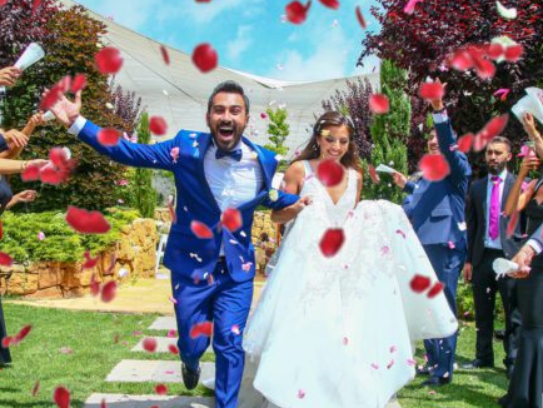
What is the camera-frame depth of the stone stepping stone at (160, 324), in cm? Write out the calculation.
Edge pixels: (148, 326), (177, 326)
Physical size parallel to the image plane ≈ 32.6 cm
Size in pixels = 177 − 148 = 29 px
Focal length ≈ 690 px
Depth = focal length × physical size ÷ size in pixels = 690 × 32.6 ÷ 29 = 775.7 cm
